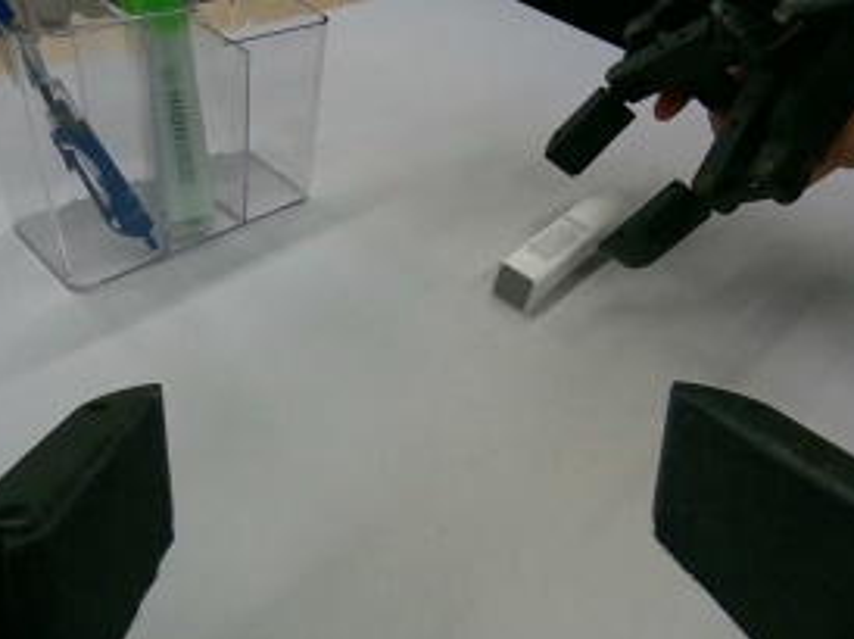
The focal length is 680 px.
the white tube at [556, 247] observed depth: 30.2 cm
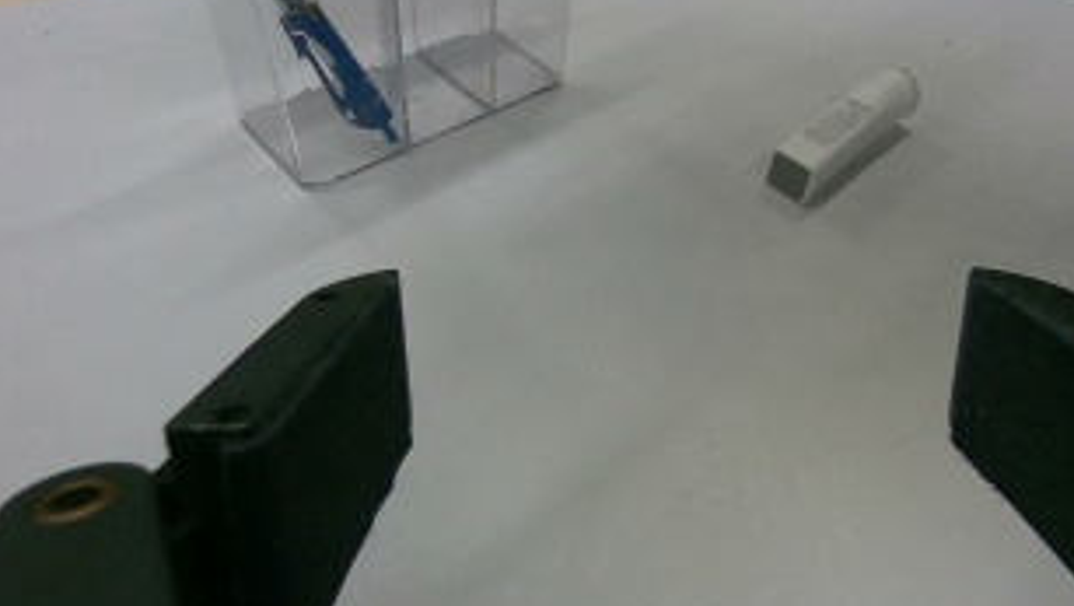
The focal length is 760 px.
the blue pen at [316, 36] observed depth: 24.2 cm
